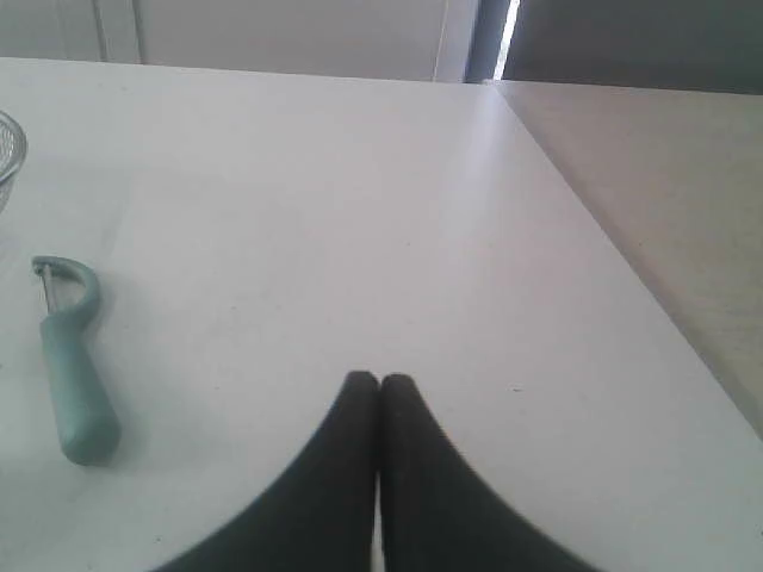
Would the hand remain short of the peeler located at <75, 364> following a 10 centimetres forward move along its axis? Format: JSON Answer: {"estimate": true}
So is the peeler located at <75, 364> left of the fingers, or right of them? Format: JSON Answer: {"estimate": "left"}
